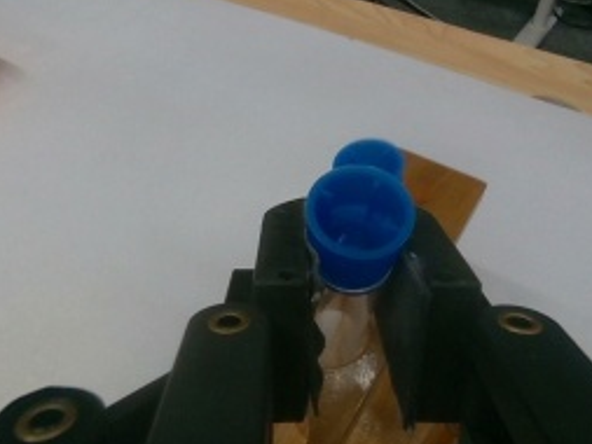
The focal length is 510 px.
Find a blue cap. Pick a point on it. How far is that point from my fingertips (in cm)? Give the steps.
Where the fingertips would meet: pixel (334, 246), depth ≈ 11.2 cm
Blue cap: pixel (359, 202), depth ≈ 9.1 cm
Ahead = object depth - fingertip depth = 9.1 - 11.2 = -2.1 cm
Right of the fingertips ≈ 0.3 cm
Down from the fingertips ≈ -0.9 cm
Total distance = √(ahead² + right² + down²) = √((-2.1)² + 0.3² + (-0.9)²) = 2.3 cm
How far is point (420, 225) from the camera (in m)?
0.10
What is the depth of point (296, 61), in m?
0.37
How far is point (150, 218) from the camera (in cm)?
27.3
